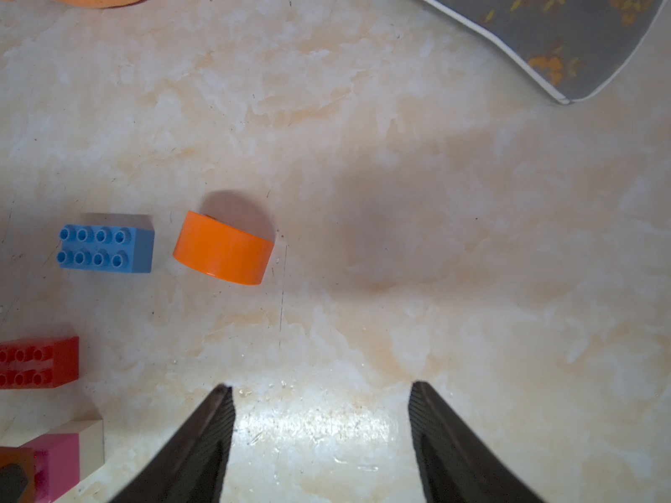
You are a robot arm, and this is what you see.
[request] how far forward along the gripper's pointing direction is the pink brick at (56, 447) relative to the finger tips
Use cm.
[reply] Roughly 4.9 centimeters ahead of the tips.
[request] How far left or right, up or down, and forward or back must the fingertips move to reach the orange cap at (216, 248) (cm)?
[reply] The orange cap at (216, 248) is 6.7 centimeters to the left, 0.6 centimeters up and 9.9 centimeters forward.
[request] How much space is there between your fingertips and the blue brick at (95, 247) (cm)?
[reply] That's about 21.4 centimeters.
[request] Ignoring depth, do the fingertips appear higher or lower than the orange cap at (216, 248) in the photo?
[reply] In the photo, the fingertips appear lower than the orange cap at (216, 248).
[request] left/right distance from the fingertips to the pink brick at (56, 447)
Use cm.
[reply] It comes to 17.7 centimeters to the left.
